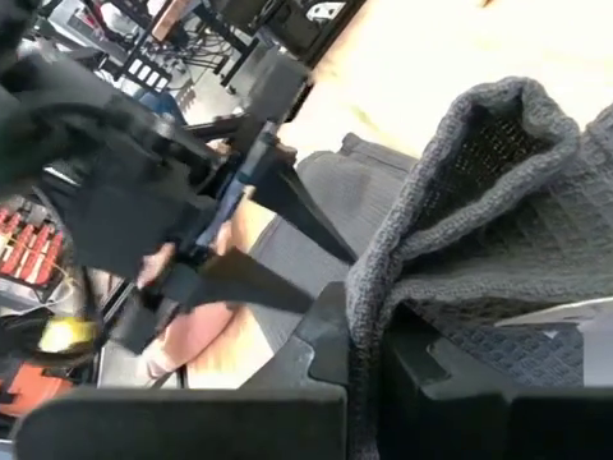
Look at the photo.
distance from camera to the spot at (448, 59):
13.9 inches
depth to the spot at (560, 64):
10.4 inches
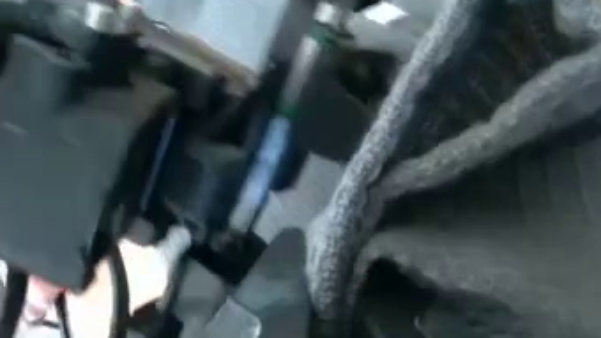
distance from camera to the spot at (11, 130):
4.6 inches
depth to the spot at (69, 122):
4.7 inches
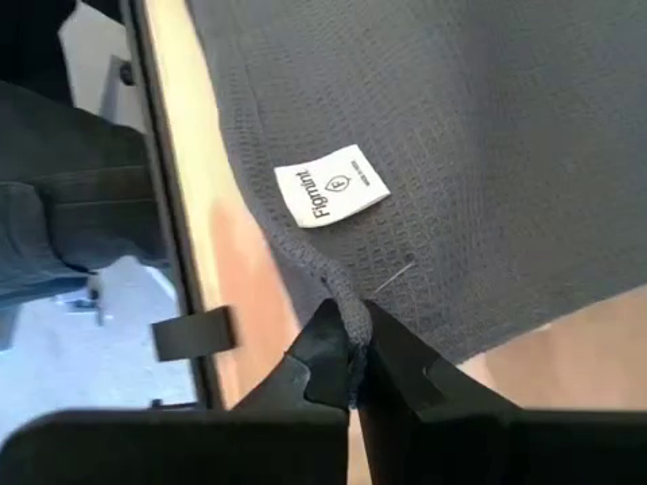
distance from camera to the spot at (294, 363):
2.7 inches
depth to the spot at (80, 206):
19.0 inches
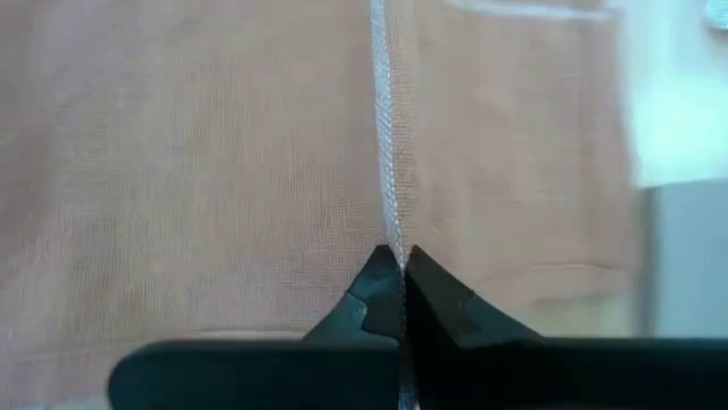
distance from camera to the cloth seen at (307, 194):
6.0 inches
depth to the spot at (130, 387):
1.4 inches
